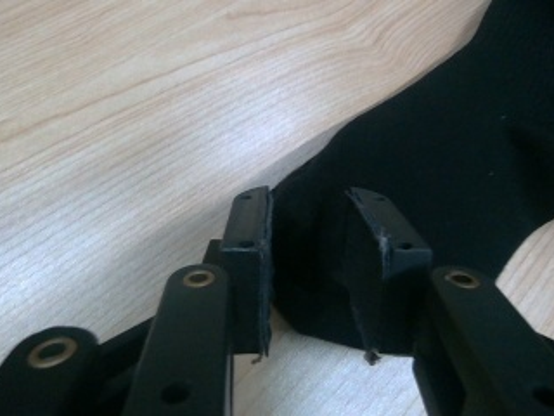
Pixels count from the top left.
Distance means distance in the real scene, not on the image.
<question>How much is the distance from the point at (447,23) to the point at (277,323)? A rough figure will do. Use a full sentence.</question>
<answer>The distance from the point at (447,23) to the point at (277,323) is 0.18 metres.</answer>
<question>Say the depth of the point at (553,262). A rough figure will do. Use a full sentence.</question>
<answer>From the viewpoint of this photo, the point at (553,262) is 0.16 metres away.</answer>
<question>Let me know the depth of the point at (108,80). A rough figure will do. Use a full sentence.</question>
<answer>The point at (108,80) sits 0.15 metres from the camera.</answer>
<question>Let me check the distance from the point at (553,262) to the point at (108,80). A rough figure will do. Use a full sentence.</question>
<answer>The estimated distance from the point at (108,80) to the point at (553,262) is 0.20 metres.</answer>
